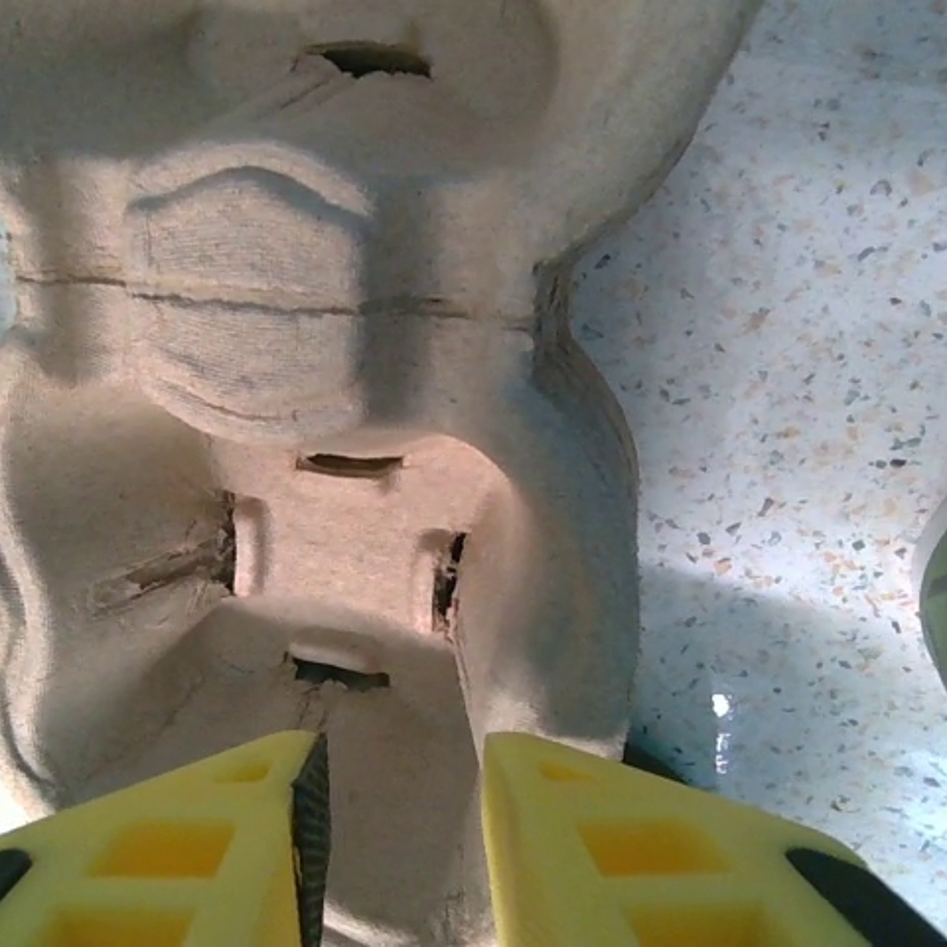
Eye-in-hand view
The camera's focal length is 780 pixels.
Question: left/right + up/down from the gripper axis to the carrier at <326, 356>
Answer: left 0.9 cm; up 4.4 cm

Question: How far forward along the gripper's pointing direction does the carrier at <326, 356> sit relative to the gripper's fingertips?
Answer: 2.2 cm

